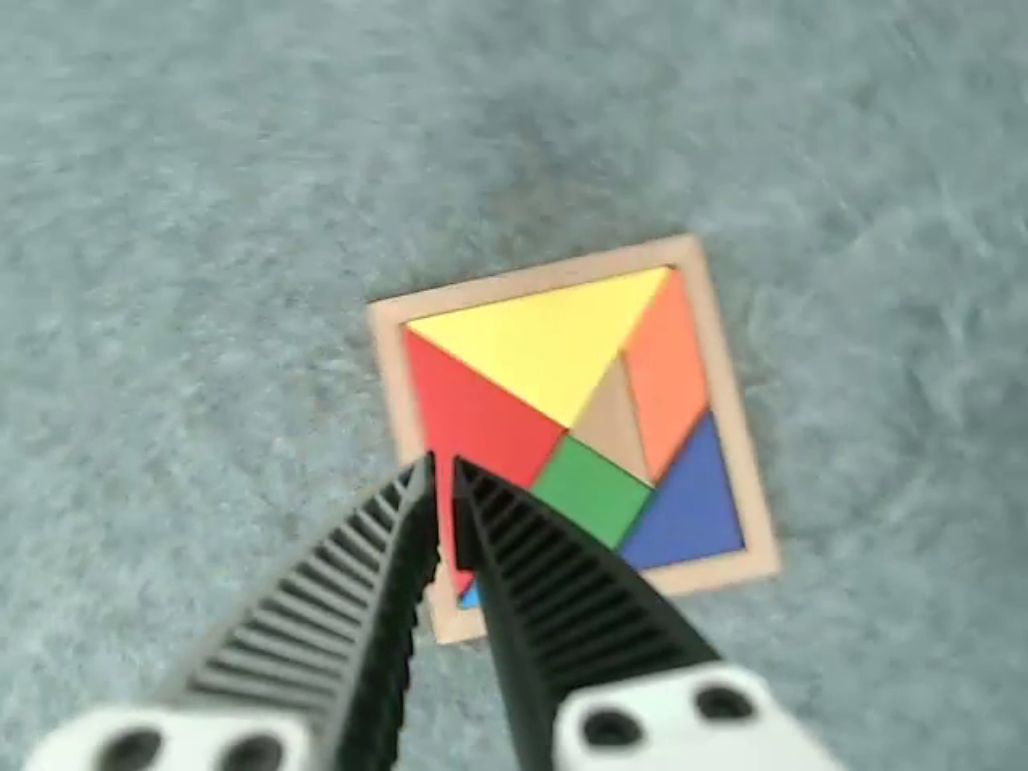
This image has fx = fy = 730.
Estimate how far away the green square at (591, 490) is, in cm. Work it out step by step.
Physical size ≈ 3.4 cm
Edges: (551, 462), (634, 520)
Size in pixels = √((634 − 551)² + (520 − 462)²) = 101 px
Depth = focal length × physical size ÷ size in pixels = 730 × 3.4 ÷ 101 = 24.6 cm
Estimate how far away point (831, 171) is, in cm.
25.8
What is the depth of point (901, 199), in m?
0.258
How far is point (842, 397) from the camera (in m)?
0.260
